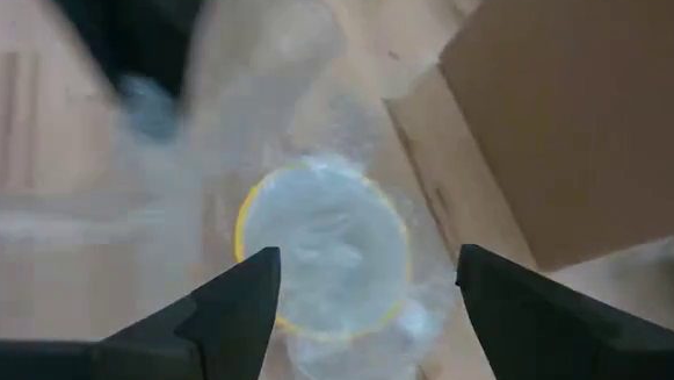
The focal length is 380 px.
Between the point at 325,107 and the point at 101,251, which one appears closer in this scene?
the point at 101,251

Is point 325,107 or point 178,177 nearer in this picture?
point 178,177

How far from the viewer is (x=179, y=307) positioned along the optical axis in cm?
6.7

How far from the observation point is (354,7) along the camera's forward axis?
44.7cm

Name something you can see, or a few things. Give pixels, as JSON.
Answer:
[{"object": "covered mug", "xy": [326, 245]}]

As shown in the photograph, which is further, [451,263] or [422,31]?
[422,31]

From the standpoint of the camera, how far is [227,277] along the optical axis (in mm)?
81

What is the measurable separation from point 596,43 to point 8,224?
41.7 cm

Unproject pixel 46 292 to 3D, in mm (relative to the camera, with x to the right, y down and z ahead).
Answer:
(-176, 62, 223)

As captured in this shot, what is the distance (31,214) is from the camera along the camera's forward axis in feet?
0.781

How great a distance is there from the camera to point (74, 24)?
11.5cm

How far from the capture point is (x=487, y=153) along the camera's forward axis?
392 millimetres

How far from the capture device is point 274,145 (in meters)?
0.323

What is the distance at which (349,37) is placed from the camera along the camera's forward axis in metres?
0.419

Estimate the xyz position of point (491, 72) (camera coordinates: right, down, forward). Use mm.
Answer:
(151, -115, 372)

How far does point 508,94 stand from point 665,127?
5.17 inches

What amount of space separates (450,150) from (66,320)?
1.144 ft

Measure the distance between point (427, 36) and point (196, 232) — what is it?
1.197 ft
